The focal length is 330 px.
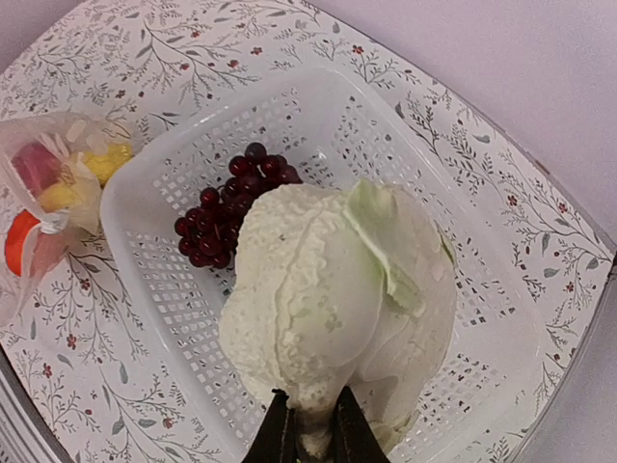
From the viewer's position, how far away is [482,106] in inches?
15.80

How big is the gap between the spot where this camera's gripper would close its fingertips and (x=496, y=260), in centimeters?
21.8

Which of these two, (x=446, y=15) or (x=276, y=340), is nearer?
(x=276, y=340)

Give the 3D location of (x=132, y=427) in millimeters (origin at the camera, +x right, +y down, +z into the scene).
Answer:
(-197, 220, 283)

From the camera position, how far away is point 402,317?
87mm

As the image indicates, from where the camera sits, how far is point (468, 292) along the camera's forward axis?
32.7 cm

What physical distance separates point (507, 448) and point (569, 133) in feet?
1.295

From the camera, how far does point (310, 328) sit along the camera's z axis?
0.075 meters

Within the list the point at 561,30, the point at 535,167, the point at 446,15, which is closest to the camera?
the point at 561,30

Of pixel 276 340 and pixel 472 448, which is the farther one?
pixel 472 448

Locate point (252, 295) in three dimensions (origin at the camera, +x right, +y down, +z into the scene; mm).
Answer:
(-16, 19, 92)

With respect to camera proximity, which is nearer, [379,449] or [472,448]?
[379,449]

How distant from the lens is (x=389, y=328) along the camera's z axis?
86mm

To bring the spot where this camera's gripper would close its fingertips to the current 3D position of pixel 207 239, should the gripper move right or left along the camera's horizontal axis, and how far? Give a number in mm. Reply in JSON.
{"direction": "left", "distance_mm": 93}

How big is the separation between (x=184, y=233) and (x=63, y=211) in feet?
0.468

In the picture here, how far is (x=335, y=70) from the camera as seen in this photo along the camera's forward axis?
11.14 inches

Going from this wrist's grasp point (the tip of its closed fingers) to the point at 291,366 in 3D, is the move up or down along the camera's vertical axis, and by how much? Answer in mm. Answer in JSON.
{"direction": "up", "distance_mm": 19}

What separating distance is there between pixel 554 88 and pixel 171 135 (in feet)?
1.395

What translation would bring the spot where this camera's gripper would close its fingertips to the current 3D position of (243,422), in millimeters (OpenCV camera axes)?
(-55, 103, 137)

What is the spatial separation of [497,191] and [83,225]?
1.621ft

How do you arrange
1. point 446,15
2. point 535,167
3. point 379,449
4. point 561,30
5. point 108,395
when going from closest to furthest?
point 379,449
point 561,30
point 108,395
point 446,15
point 535,167

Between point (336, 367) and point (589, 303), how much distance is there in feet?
1.478

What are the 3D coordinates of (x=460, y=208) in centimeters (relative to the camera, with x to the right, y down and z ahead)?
(12.5, -1.7, 25.4)

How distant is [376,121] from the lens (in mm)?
280

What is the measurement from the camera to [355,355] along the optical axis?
0.079m

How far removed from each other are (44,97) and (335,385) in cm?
63.2

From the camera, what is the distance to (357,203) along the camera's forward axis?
0.085m
